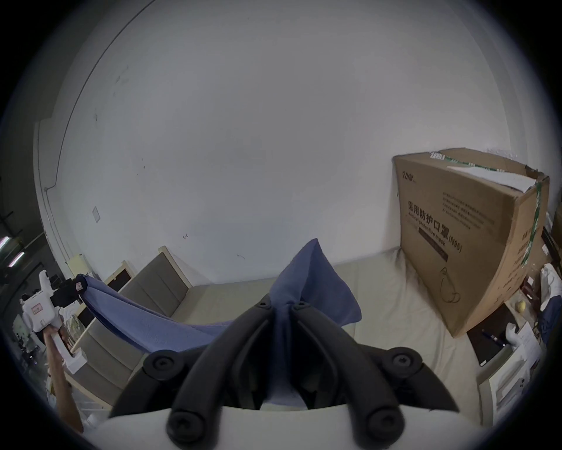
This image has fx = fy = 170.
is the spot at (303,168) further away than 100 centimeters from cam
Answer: No
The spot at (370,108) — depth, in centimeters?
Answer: From where the picture was taken, the spot at (370,108) is about 54 centimeters away.
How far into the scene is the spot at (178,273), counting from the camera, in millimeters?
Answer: From the lens, the spot at (178,273) is about 1094 millimeters away.
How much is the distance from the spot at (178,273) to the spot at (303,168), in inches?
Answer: The estimated distance from the spot at (303,168) to the spot at (178,273) is 45 inches.
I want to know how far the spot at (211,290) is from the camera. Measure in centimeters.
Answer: The range from the camera to the spot at (211,290) is 103 centimeters.
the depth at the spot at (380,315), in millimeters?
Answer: The spot at (380,315) lies at roughly 504 millimeters from the camera.
